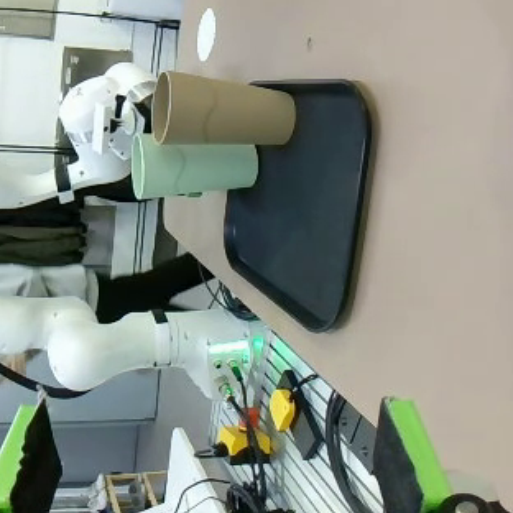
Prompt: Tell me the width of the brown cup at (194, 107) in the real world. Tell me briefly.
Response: It measures about 70 millimeters.

